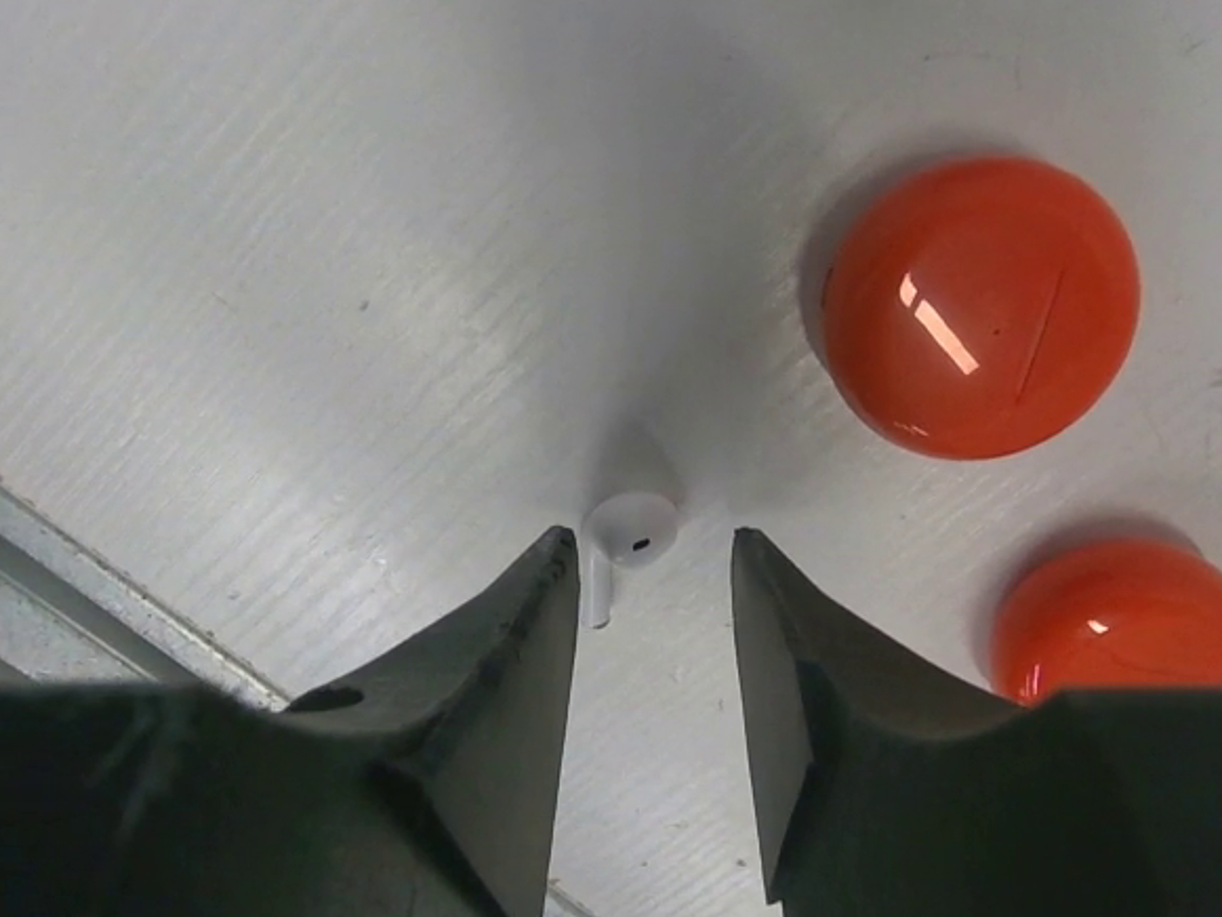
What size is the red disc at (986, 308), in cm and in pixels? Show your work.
Real span ~ 4.8 cm
Opposite edges: (823, 308), (1136, 308)
Span in the image = 1136 - 823 = 313 px
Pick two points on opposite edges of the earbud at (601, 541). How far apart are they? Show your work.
Real span ~ 1.3 cm
Opposite edges: (582, 525), (632, 567)
Span in the image = sqrt((632 - 582)**2 + (567 - 525)**2) = 65 px
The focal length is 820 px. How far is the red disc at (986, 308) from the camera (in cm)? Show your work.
Distance from the camera = focal length * real span / span in the image = 820 * 4.8 / 313 = 12.6 cm
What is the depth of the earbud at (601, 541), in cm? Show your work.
Distance from the camera = focal length * real span / span in the image = 820 * 1.3 / 65 = 16.4 cm
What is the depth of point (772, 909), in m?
0.09
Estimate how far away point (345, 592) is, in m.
0.17
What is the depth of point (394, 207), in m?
0.14
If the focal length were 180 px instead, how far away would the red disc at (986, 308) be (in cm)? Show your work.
Distance from the camera = focal length * real span / span in the image = 180 * 4.8 / 313 = 2.8 cm
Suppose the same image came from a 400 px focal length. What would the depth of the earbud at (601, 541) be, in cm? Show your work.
Distance from the camera = focal length * real span / span in the image = 400 * 1.3 / 65 = 8.0 cm
